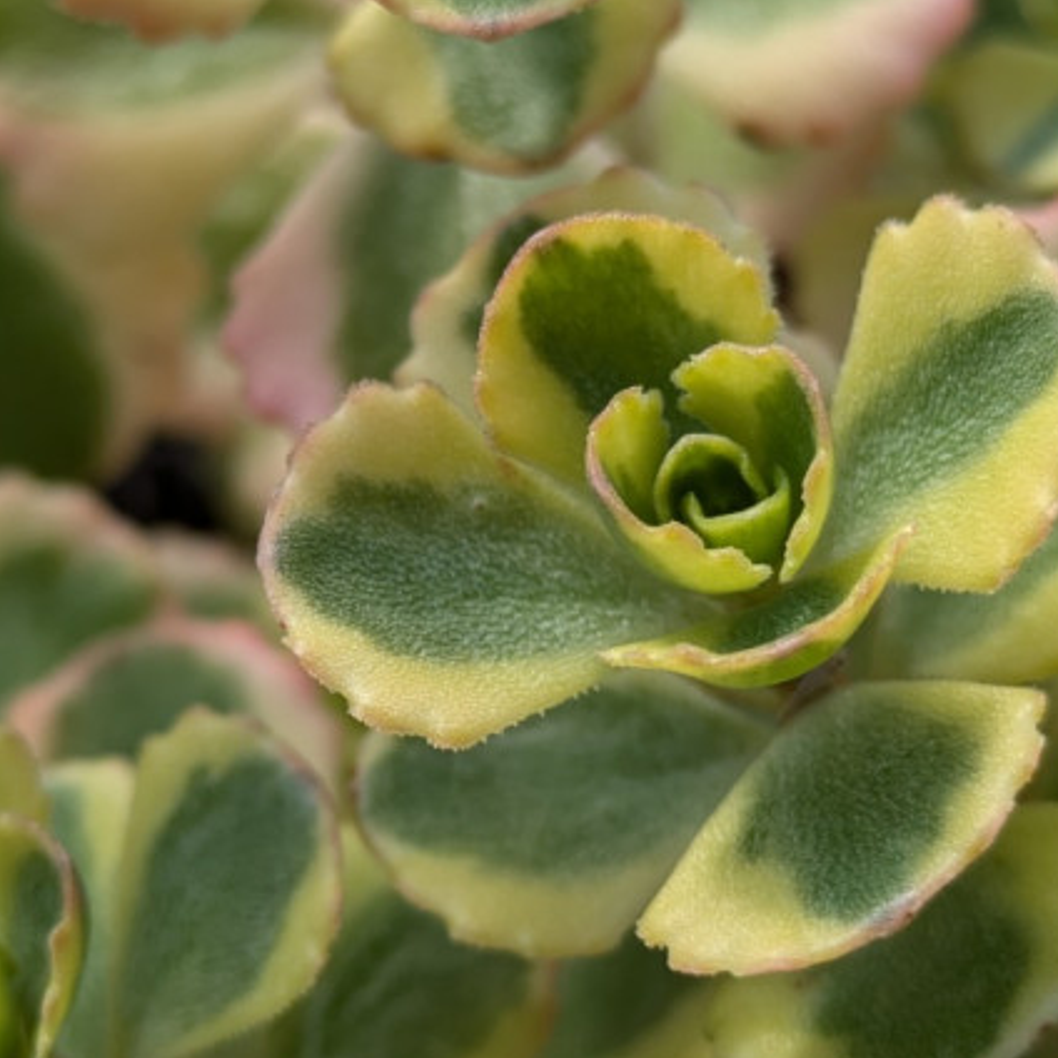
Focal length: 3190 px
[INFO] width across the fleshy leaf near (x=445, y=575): 1.3 centimeters.
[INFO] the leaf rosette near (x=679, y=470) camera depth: 14.1 centimeters.
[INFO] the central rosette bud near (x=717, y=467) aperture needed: 1.1 centimeters.
